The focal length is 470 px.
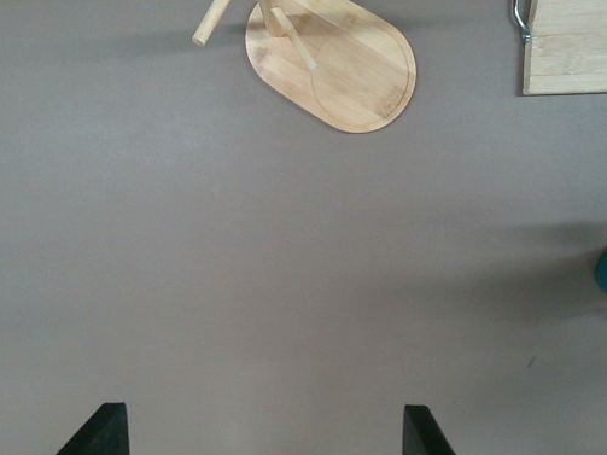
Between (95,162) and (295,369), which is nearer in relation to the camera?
(95,162)

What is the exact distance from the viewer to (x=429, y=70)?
1.953 feet

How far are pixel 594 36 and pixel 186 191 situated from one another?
21.00 inches

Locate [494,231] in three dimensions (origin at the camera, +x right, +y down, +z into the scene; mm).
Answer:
(252, 5, 623)

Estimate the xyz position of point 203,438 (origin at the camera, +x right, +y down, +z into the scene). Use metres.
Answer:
(-0.146, 0.308, 0.661)

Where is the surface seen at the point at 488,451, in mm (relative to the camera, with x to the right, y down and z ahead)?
(270, 328, 666)

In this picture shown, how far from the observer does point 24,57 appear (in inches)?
23.26

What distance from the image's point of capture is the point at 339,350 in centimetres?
64.4

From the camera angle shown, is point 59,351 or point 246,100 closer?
point 246,100

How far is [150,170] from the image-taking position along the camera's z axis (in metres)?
0.610

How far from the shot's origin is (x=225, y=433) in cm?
66.0

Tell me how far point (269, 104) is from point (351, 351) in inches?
13.74

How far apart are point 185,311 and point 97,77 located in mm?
323

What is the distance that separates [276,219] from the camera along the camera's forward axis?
619mm

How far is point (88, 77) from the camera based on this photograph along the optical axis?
59.4cm

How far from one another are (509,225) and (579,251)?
10.4 cm

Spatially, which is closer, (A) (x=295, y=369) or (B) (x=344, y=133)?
(B) (x=344, y=133)

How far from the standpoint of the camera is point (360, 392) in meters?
0.653

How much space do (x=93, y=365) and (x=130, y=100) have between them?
367mm

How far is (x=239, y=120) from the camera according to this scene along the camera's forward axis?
0.602 m

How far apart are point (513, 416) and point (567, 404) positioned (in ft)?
0.257
